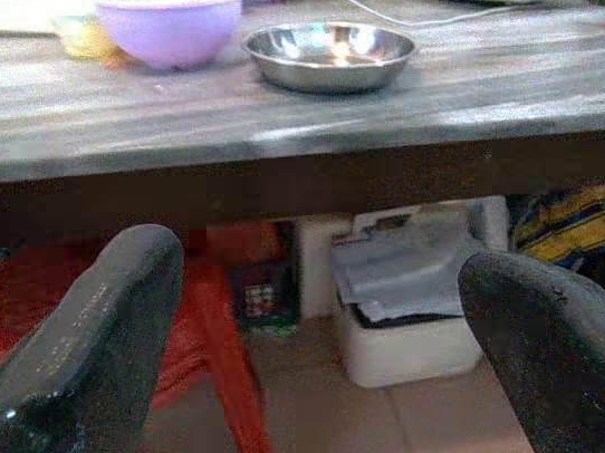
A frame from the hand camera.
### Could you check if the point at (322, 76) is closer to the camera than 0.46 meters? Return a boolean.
True

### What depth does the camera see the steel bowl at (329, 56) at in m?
Approx. 0.421 meters.

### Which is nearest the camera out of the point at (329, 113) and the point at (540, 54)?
The point at (329, 113).

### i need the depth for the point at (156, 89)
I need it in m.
Approx. 0.378 meters.

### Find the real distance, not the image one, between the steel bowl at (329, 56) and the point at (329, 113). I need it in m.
Approx. 0.109 meters.

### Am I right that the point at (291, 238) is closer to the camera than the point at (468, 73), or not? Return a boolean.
False

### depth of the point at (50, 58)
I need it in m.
Approx. 0.451 meters.

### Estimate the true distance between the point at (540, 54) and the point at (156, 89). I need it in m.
Approx. 0.380 meters.

